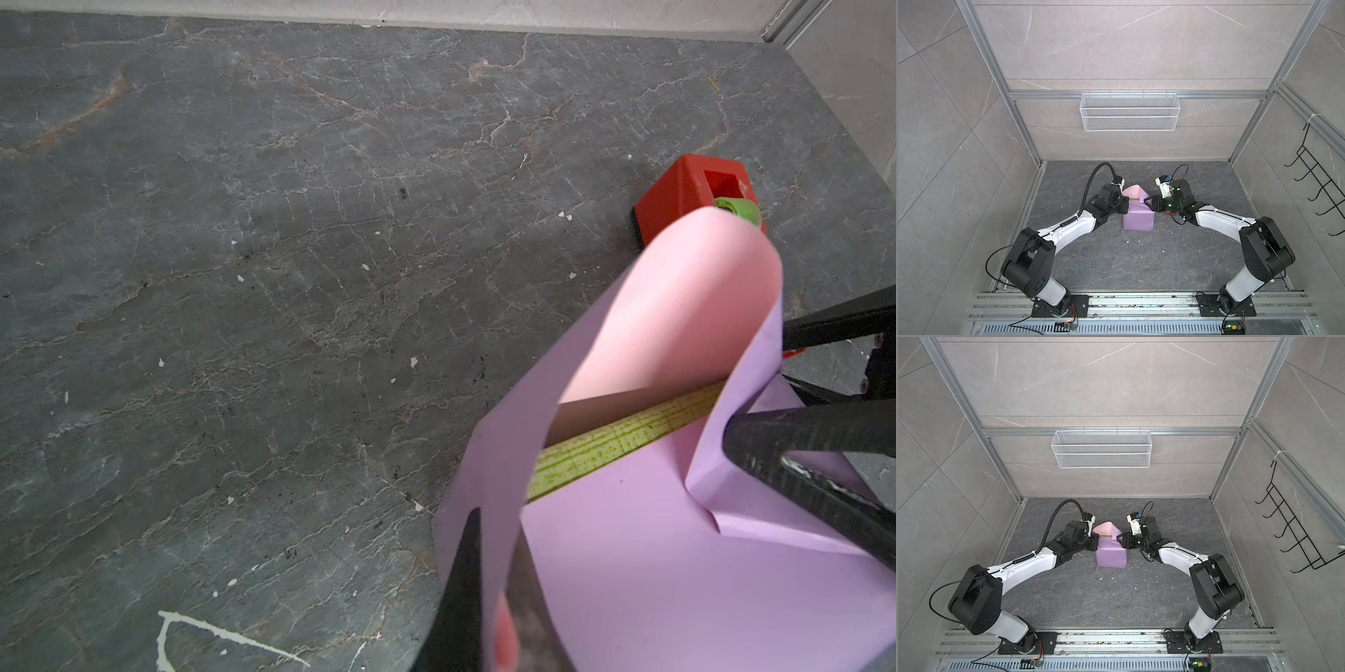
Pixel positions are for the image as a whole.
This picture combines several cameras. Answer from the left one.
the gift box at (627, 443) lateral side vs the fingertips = right
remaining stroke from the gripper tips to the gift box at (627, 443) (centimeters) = 3
